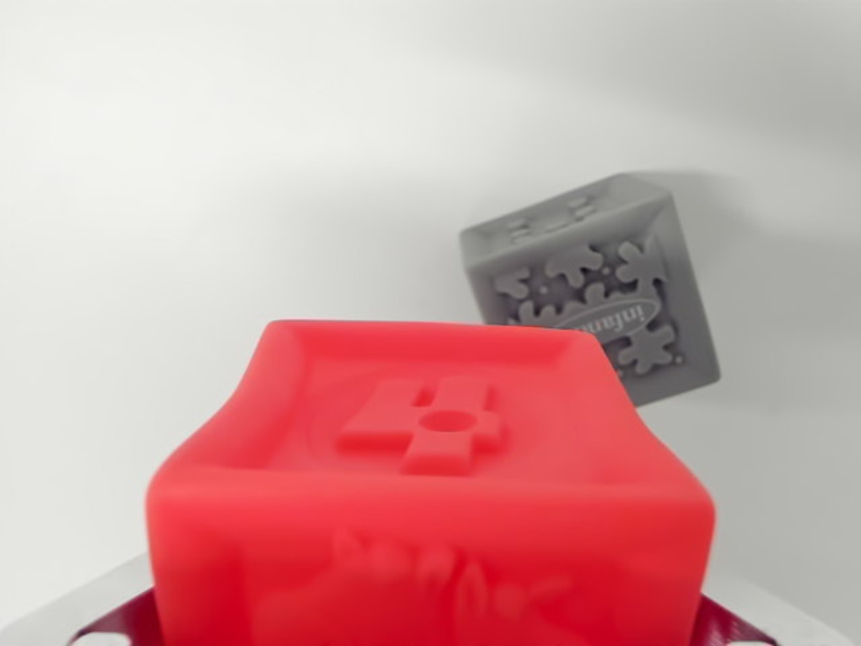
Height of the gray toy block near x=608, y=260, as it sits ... 51 millimeters
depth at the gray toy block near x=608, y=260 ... 176 millimeters
